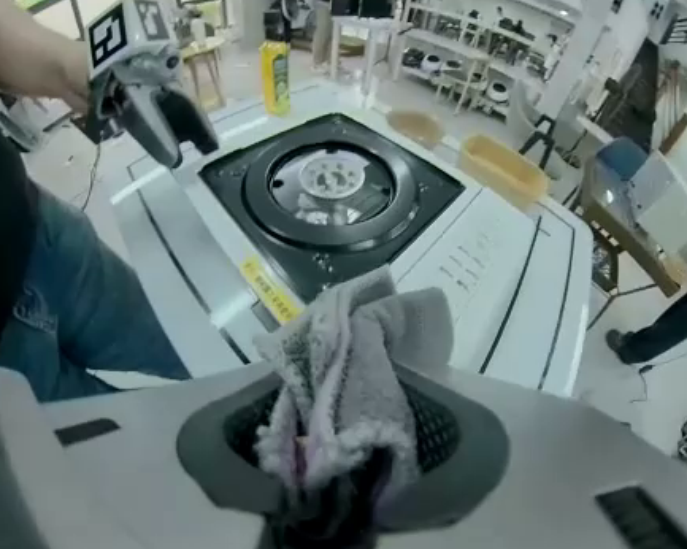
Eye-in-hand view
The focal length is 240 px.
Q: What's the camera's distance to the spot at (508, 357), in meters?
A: 0.238 meters
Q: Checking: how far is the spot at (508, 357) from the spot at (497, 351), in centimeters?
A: 1.6 centimeters
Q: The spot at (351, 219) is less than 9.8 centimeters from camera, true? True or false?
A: false
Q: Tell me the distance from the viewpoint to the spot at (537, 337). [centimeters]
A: 25.1 centimeters
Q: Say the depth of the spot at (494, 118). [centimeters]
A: 227.7 centimeters
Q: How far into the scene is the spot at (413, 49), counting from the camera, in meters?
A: 2.387 meters
